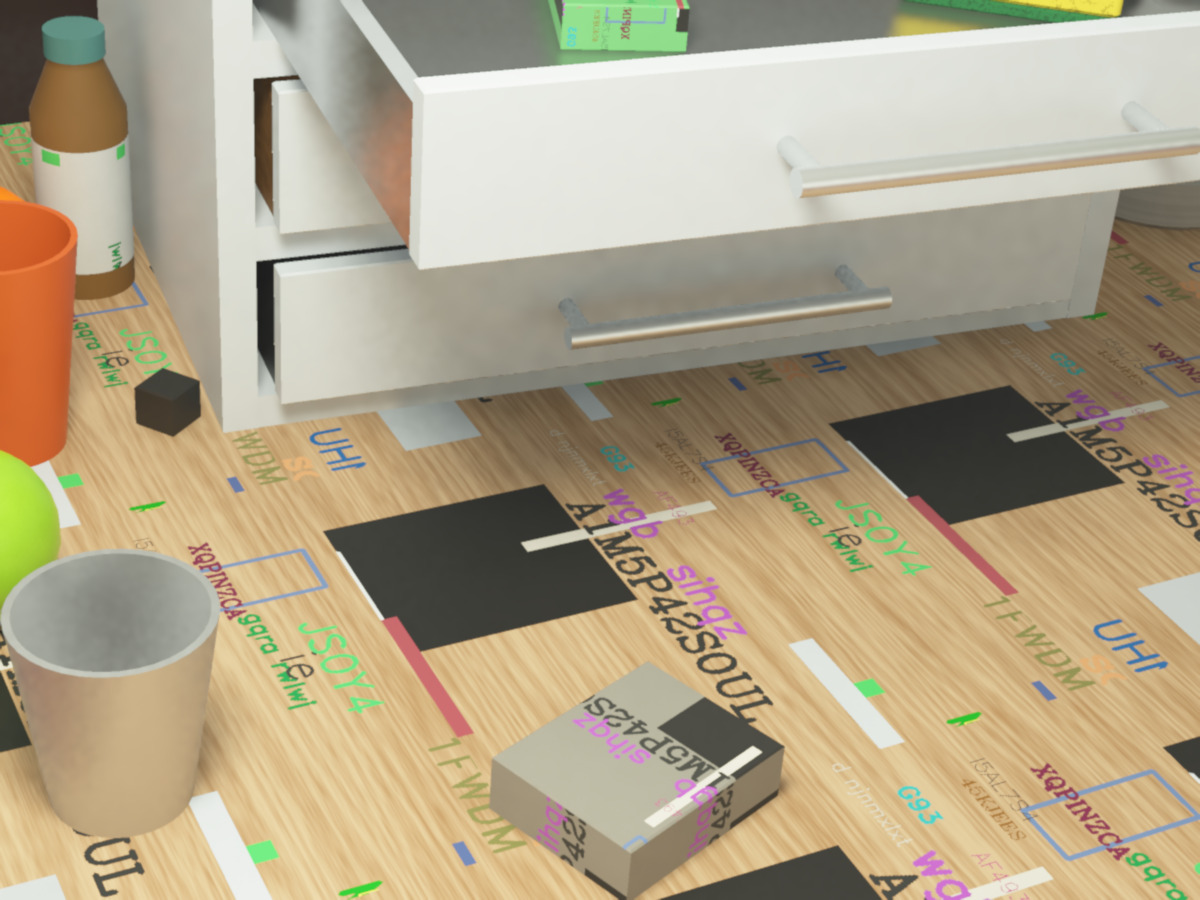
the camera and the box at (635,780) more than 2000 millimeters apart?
No.

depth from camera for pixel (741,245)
Around 1103 millimeters.

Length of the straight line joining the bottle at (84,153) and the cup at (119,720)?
Around 417 millimeters.

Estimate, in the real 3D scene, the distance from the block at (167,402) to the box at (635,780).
Around 335 millimeters.

